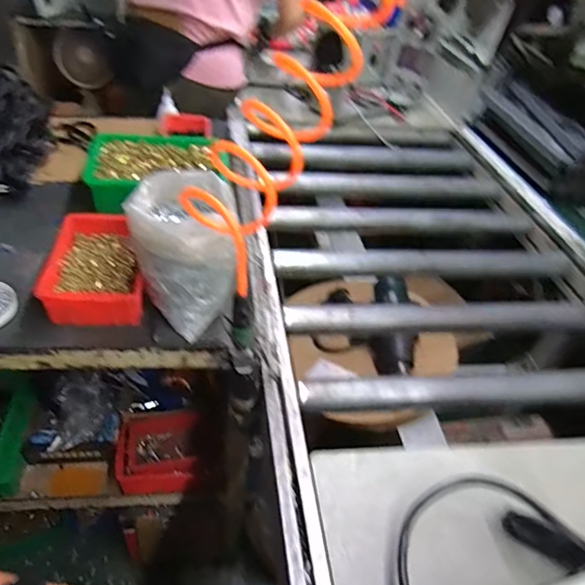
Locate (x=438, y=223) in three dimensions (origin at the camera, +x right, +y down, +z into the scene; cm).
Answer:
(32.1, -14.8, 109.0)

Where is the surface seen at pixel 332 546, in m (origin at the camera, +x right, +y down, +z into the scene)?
(0.039, 0.262, 0.462)

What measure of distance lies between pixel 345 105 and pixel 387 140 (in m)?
0.164

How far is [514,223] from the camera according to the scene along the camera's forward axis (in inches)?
43.17

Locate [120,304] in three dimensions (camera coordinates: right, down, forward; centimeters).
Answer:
(-23.7, 1.9, 61.8)

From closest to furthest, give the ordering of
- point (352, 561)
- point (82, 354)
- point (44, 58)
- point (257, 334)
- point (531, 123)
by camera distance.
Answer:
point (352, 561) < point (82, 354) < point (257, 334) < point (531, 123) < point (44, 58)

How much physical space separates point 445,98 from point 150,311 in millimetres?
1193

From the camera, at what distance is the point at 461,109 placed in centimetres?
143.7

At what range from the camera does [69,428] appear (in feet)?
2.764

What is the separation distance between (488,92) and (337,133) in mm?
417

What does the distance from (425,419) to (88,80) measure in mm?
2017

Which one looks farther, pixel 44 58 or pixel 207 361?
pixel 44 58

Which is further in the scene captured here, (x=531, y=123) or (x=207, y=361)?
(x=531, y=123)

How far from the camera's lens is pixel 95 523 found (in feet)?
3.498

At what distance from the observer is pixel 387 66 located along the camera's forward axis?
1.586 m

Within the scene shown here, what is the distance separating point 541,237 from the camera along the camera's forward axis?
107.1 cm

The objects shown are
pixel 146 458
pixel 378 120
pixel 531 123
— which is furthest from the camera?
pixel 378 120

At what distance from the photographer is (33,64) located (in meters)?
1.958

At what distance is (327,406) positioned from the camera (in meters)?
0.635

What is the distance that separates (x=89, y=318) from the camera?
0.631 m

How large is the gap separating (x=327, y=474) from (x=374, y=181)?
834 mm

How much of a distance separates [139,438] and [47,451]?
17.2cm

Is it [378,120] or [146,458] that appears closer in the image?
[146,458]
